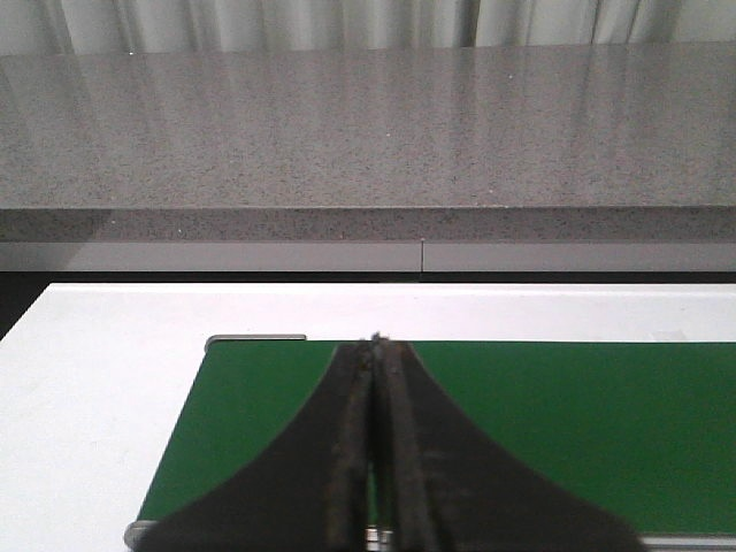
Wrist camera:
The depth of the spot at <490, 25> is 108.3 cm.
The vector from the spot at <665, 188> to the spot at <213, 184> has a length of 46.7 cm.
In terms of distance to the camera, between the spot at <244, 500> and the spot at <122, 370> the larger belongs to the spot at <122, 370>.
The distance from the camera to the spot at <213, 184> is 61.1 cm.
